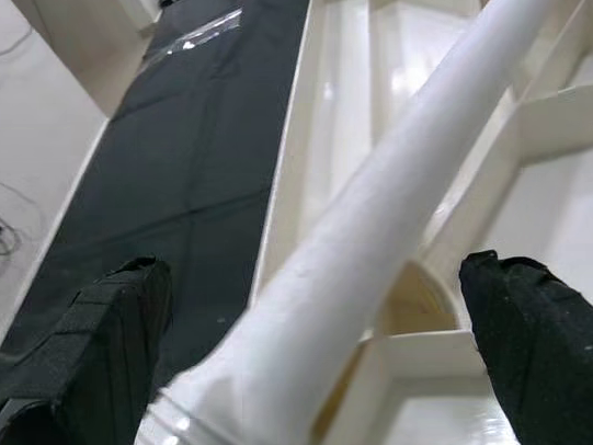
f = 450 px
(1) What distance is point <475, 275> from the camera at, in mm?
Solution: Approx. 100 millimetres.
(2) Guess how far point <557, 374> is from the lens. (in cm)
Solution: Approx. 7.1 centimetres.
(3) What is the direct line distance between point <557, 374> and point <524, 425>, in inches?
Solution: Approx. 0.7 inches.
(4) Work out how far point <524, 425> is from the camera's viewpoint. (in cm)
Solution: Approx. 8.3 centimetres.
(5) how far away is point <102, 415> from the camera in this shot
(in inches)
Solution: Approx. 2.7 inches.
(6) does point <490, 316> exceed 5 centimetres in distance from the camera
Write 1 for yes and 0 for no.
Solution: 1
